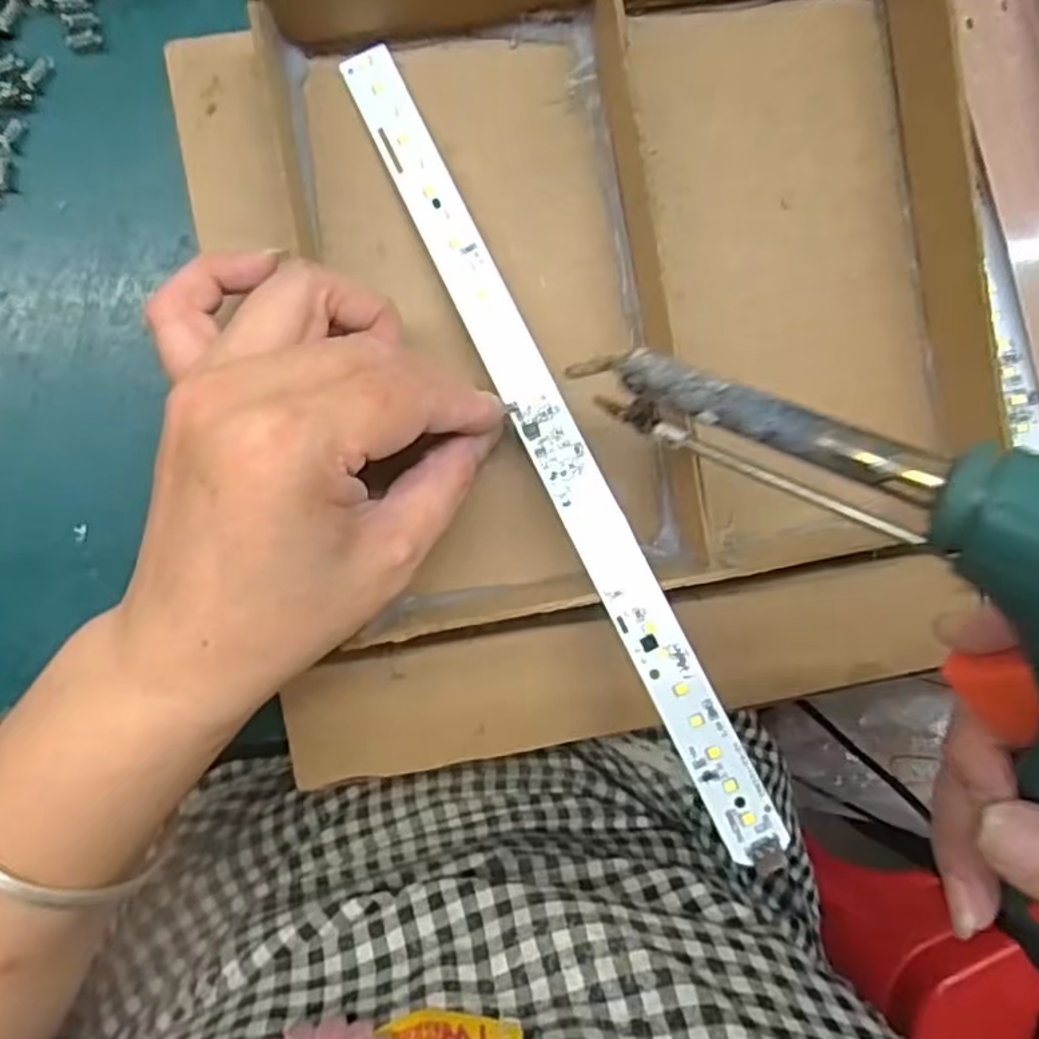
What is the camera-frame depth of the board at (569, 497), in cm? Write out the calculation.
Edges: (357, 52), (766, 859)
Physical span across the view: about 28.6 cm
Span in pixels = sqrt((766 - 357)^2 + (859 - 52)^2) = 905 px
Focal length: about 800 px
Distance from the camera = focal length * physical span / span in pixels = 800 * 28.6 / 905 = 25.3 cm
